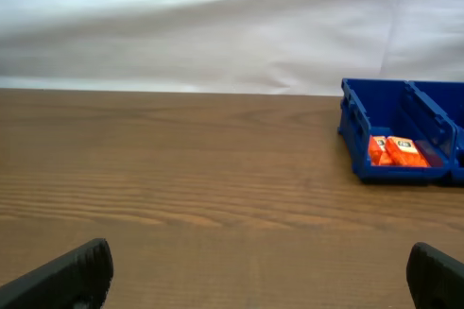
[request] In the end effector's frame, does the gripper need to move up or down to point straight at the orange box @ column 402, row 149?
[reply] Move the gripper down.
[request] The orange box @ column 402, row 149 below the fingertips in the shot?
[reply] No.
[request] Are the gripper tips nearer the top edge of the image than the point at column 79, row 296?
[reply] Yes.
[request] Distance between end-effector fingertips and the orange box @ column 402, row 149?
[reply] I estimate 13.4 in.
